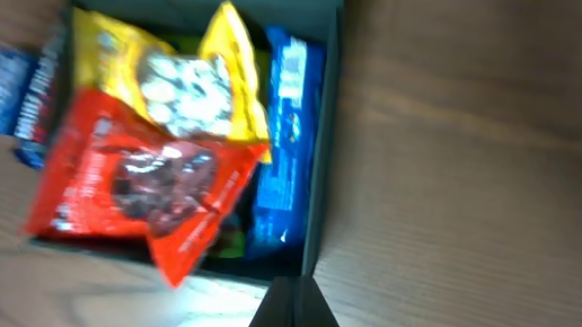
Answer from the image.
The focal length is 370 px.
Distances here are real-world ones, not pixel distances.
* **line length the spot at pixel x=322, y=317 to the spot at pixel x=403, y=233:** 9.5 inches.
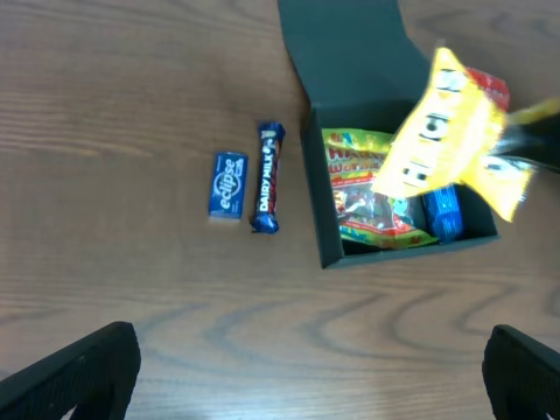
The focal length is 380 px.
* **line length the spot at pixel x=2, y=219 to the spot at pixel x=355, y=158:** 16.4 inches.
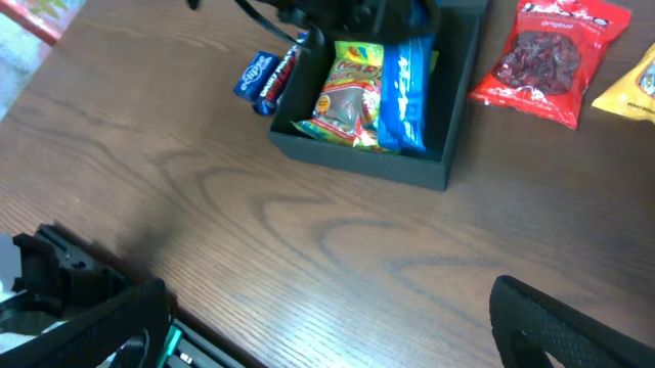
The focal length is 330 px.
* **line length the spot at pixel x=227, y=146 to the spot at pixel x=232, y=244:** 5.9 inches.
